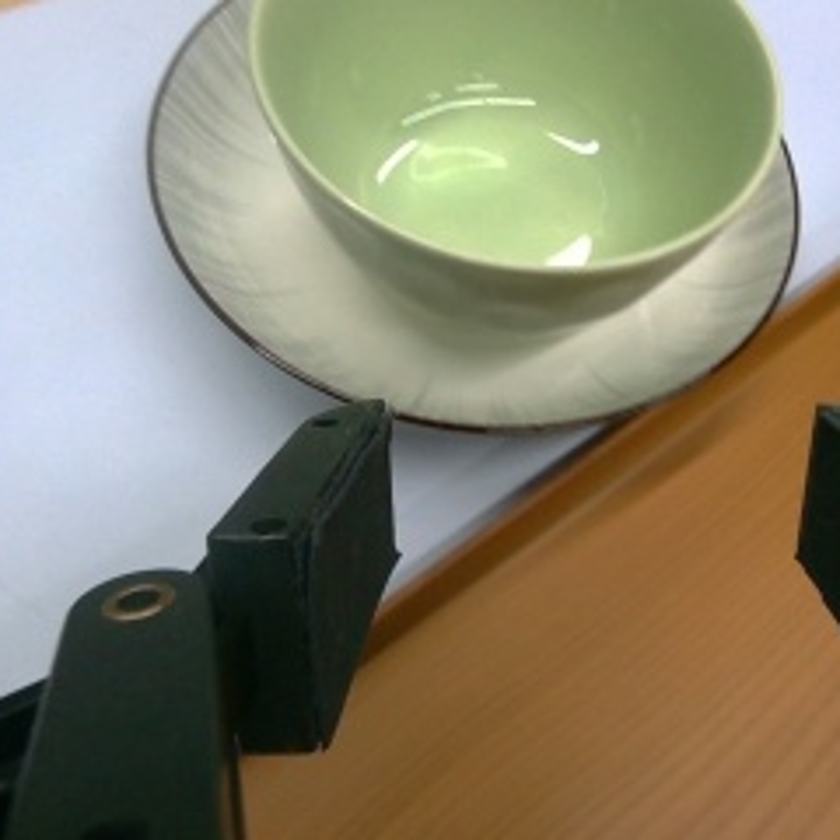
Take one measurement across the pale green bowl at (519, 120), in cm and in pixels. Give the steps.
Physical size ≈ 10.4 cm
Edges: (288, 162), (768, 162)
Apparent size = 768 − 288 = 480 px
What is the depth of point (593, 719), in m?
0.181
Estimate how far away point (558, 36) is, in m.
0.224
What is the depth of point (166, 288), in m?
0.215
